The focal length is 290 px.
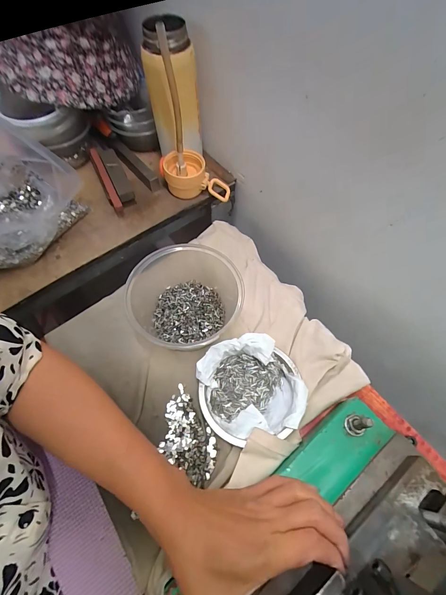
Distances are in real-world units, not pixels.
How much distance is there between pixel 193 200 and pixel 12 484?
1.388 ft

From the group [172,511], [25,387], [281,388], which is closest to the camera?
[172,511]

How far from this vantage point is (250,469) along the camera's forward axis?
0.996 ft

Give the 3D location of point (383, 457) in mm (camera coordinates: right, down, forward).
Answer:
(158, 157, 280)

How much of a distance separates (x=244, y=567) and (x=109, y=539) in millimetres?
171

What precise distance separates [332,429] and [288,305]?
0.18 meters

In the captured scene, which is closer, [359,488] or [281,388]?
[359,488]

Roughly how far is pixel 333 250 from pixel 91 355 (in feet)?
1.18

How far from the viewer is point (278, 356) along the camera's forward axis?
365 millimetres

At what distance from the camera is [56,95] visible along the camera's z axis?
0.39 m

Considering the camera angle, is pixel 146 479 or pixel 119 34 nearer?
pixel 146 479

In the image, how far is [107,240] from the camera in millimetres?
429

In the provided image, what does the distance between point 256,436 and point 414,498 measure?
0.15 meters

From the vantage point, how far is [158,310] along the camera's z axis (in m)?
0.41

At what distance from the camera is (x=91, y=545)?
11.42 inches

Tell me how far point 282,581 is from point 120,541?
0.533 ft

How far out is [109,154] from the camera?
0.48m

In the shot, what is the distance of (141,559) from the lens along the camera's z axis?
0.915 ft

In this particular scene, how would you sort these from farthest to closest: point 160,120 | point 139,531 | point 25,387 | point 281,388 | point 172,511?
point 160,120 → point 281,388 → point 139,531 → point 25,387 → point 172,511

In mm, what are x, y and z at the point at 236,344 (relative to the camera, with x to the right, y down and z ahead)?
(18, 60, 367)

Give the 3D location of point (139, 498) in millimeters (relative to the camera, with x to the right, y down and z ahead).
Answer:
(-68, 162, 231)

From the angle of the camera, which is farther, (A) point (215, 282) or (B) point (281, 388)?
(A) point (215, 282)

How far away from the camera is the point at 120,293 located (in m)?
0.42
